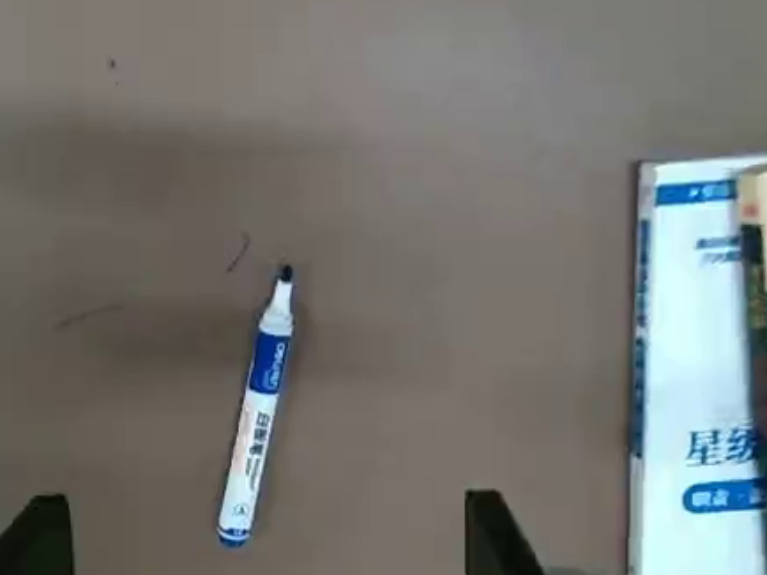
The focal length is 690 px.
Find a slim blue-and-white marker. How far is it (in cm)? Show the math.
Position in the image: (276, 326)
Edge pixels: (230, 546), (289, 266)
Span in the image = √((289 - 230)² + (546 - 266)²) = 286 px
True span ≈ 13.6 cm
Distance from the camera = focal length × true span / span in the image = 690 × 13.6 / 286 = 32.8 cm
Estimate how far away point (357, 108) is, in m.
0.293
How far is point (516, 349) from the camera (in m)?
0.313
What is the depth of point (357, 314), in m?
0.311
